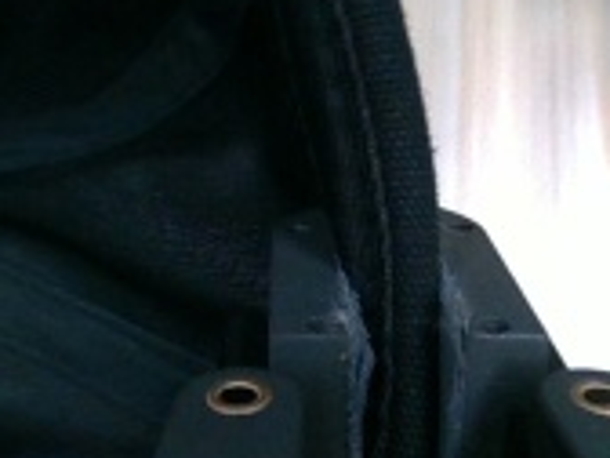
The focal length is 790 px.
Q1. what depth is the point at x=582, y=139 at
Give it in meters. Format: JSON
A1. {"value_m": 0.192}

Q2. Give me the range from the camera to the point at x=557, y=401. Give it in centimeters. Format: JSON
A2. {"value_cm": 7.0}

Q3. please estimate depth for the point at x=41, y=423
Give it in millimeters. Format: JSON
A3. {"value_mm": 142}

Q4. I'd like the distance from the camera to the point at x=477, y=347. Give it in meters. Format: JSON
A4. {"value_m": 0.077}

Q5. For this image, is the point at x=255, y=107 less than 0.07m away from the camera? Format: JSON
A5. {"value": false}

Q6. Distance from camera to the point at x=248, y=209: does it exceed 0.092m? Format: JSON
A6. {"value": true}

